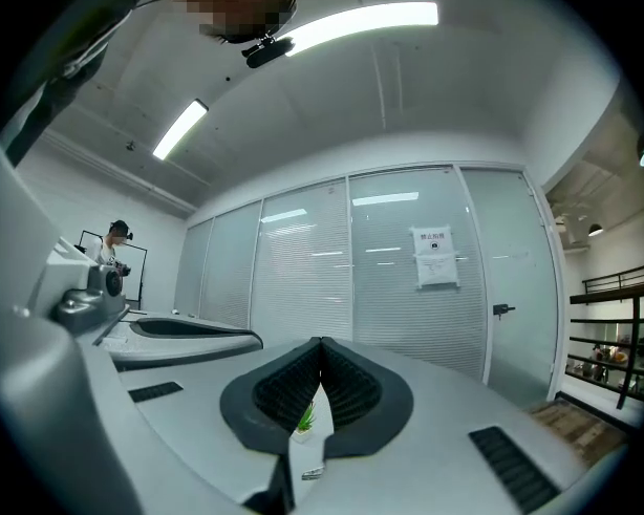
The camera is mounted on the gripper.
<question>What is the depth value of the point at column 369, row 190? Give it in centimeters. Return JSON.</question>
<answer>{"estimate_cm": 139.9}</answer>
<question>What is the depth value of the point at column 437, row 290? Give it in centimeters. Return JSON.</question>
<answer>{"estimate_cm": 101.1}</answer>
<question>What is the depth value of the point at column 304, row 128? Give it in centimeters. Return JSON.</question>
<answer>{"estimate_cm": 202.2}</answer>
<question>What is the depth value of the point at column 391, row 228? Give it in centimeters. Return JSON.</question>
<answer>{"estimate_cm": 124.7}</answer>
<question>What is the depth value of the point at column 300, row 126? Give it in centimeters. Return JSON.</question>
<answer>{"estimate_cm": 198.9}</answer>
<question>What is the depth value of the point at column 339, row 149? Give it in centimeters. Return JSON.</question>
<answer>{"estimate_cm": 165.3}</answer>
